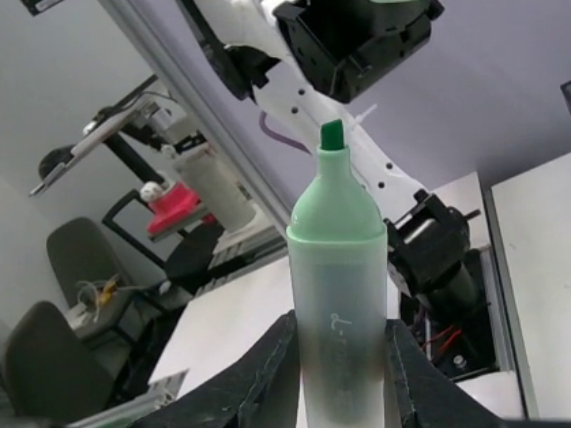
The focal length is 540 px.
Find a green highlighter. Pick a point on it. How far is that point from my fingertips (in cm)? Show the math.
Where the fingertips would meet: at (342, 329), depth ~ 14.9 cm
Green highlighter: at (338, 236), depth ~ 12.1 cm
Forward = object depth - fingertip depth = 12.1 - 14.9 = -2.8 cm
Right of the fingertips ~ 0.0 cm
Down from the fingertips ~ -2.5 cm
Distance = sqrt(forward**2 + right**2 + down**2) = sqrt((-2.8)**2 + 0.0**2 + (-2.5)**2) = 3.8 cm
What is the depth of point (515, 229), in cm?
67.6
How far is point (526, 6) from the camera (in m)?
0.68
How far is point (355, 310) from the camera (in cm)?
12.9
